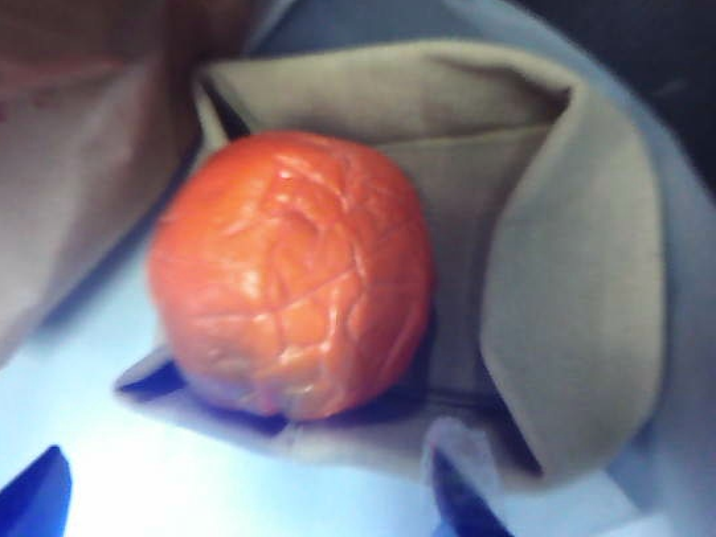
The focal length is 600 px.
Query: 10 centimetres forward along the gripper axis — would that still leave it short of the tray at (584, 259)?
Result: No.
